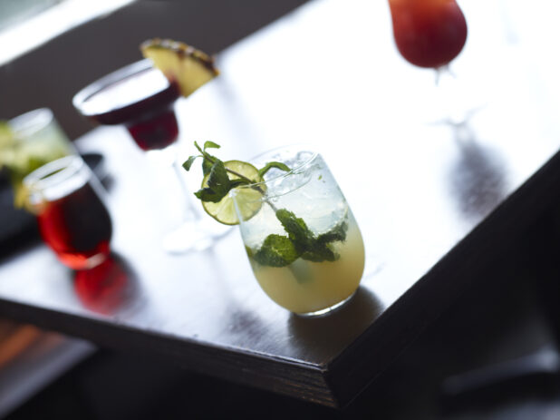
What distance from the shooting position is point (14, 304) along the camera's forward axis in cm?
117

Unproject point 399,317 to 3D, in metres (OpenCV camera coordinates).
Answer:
(0.11, 0.10, 0.66)

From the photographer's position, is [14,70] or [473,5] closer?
[473,5]

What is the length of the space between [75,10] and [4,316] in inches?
89.8

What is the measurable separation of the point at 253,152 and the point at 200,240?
0.24 metres

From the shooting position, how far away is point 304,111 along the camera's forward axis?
1.33m

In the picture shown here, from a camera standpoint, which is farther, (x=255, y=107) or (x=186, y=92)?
(x=255, y=107)

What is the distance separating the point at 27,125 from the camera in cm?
143

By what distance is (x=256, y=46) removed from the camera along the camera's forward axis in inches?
79.4

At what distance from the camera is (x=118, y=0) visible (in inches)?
126

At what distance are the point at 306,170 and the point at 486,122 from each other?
41 cm

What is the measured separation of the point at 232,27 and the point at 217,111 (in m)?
1.96

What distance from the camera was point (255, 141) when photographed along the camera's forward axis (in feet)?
4.10

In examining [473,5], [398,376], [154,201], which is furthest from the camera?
[398,376]

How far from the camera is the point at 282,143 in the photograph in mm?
1192

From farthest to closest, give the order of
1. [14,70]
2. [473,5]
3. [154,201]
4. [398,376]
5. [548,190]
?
[14,70] > [398,376] > [473,5] > [154,201] > [548,190]

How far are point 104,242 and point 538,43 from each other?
749mm

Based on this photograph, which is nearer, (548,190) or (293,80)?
(548,190)

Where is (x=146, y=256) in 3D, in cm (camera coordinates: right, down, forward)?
(-20, 7, 104)

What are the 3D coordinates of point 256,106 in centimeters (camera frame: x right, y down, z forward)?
(-5, -21, 146)

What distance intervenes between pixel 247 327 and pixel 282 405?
1.22 metres

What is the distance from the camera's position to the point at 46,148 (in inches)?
56.9

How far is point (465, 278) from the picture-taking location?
73cm
